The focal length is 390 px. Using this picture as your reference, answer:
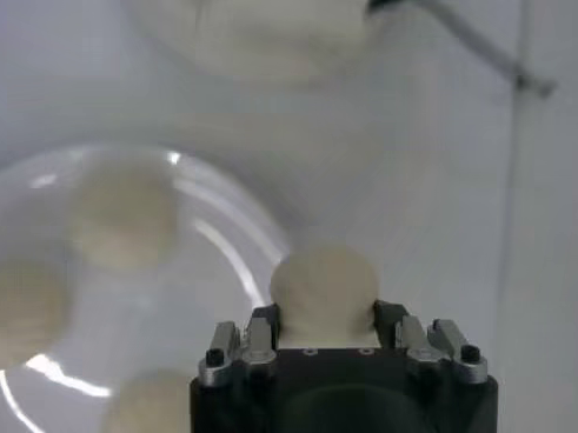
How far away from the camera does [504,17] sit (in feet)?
1.508

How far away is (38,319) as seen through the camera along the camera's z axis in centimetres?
31.1

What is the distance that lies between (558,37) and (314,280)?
1.592 feet

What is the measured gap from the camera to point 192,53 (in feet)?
1.208

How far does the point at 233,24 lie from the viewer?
0.778 feet

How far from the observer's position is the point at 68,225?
1.073ft

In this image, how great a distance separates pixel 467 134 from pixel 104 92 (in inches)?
14.91

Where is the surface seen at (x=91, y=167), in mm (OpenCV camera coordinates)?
(-159, -39, 322)

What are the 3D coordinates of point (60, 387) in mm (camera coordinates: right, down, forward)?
(-187, 140, 324)

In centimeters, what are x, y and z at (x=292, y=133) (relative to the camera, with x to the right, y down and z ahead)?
(0.4, -8.2, 38.9)

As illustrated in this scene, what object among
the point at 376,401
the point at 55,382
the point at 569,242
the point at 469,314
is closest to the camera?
the point at 376,401

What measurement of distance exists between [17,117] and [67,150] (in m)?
0.061

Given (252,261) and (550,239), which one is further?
(550,239)

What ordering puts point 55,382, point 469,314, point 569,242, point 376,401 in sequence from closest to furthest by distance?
point 376,401, point 55,382, point 469,314, point 569,242

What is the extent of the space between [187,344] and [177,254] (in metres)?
0.080

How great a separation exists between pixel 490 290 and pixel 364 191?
192mm

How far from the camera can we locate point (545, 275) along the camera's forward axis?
0.448 meters

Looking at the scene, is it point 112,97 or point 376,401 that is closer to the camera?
point 376,401

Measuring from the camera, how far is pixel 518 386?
430mm

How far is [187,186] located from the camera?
1.118 feet

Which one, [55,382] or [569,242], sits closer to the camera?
[55,382]

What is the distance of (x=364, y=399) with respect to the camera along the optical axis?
0.427ft

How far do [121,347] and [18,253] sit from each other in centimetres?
11.1
